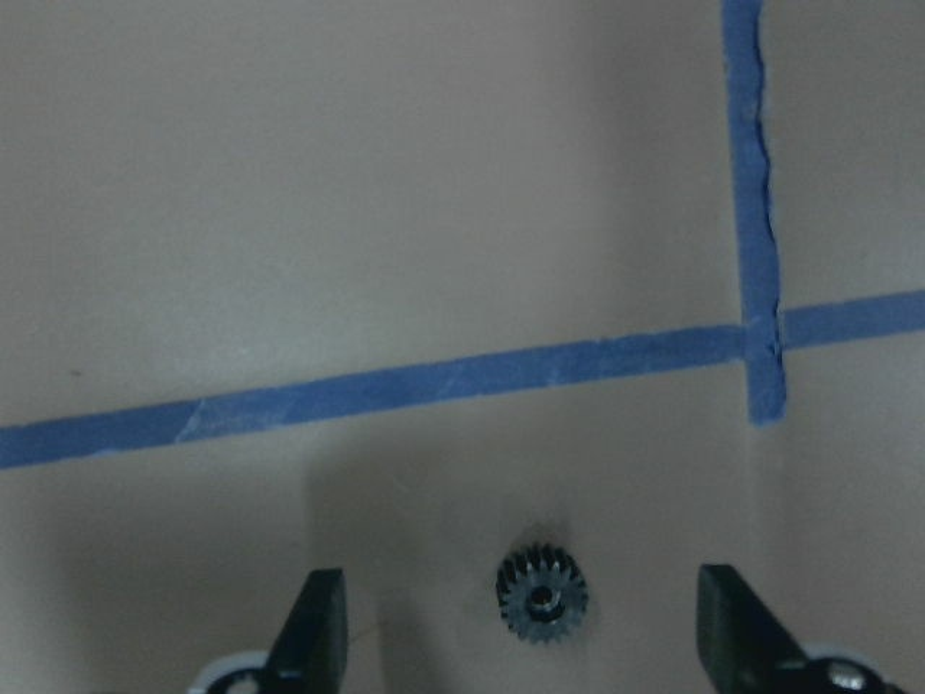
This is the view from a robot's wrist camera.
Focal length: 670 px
<question>How wide is the black bearing gear from the gripper's point of view?
Options: 3.6 centimetres | 2.2 centimetres</question>
<answer>2.2 centimetres</answer>
<question>Find the depth of the black bearing gear.
Options: 2.2 centimetres | 8.5 centimetres | 16.5 centimetres | 4.3 centimetres</question>
<answer>16.5 centimetres</answer>
